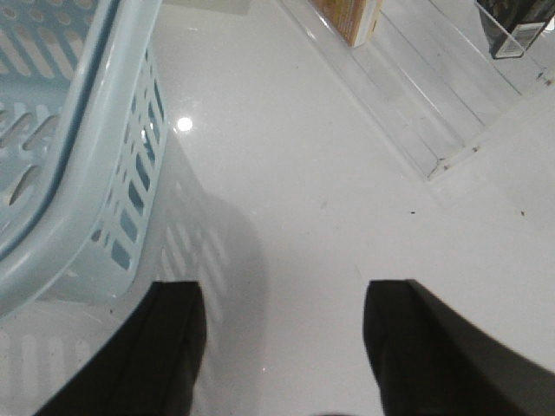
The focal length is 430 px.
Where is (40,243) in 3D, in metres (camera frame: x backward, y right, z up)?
(-0.139, -0.076, -0.015)

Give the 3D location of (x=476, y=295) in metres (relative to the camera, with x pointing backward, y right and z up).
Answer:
(-0.319, 0.150, -0.073)

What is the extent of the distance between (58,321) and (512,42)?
1.223 feet

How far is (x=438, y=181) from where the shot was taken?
35.4cm

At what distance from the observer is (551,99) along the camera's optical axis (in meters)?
0.387

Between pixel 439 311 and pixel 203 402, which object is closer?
pixel 439 311

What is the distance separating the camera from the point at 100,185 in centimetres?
15.8

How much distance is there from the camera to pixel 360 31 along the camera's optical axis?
1.250 feet

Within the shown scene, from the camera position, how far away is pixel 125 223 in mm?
267

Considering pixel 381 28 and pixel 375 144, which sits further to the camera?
pixel 381 28

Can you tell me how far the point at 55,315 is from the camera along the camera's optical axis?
1.025 ft

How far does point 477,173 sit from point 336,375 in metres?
0.200

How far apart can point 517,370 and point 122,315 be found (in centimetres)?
28.9

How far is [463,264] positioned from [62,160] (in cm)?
28.8

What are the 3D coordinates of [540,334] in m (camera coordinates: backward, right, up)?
(-0.310, 0.191, -0.099)

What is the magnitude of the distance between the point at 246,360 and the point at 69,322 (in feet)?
0.429

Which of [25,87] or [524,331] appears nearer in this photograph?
[524,331]

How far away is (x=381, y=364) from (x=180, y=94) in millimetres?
331

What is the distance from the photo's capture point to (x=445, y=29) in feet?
1.362

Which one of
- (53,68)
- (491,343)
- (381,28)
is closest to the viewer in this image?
(491,343)

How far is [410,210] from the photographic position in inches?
13.56

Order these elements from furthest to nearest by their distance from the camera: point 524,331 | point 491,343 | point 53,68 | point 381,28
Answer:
point 381,28 → point 53,68 → point 524,331 → point 491,343

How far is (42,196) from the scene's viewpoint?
0.147 metres
